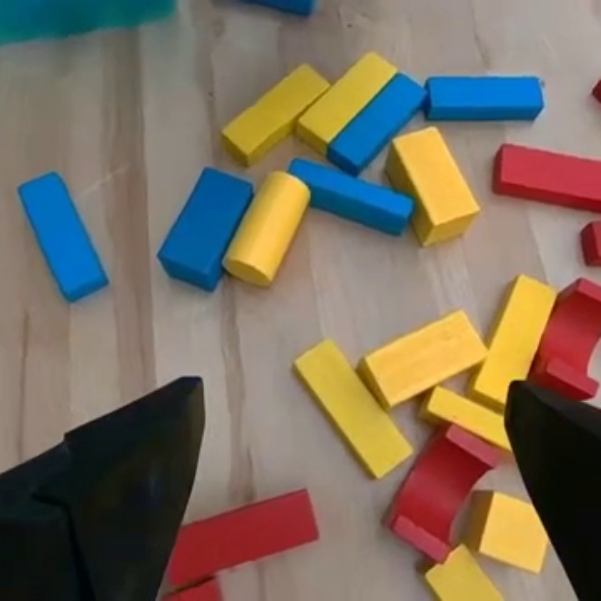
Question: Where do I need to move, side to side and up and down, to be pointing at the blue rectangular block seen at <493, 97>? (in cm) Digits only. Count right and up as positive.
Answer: +10.9, +5.9

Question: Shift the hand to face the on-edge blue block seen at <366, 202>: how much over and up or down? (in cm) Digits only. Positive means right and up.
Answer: +2.2, +0.1

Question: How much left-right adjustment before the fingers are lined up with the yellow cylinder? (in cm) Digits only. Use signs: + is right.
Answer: -3.5

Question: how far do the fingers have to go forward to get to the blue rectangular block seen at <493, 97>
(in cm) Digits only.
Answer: 28.1

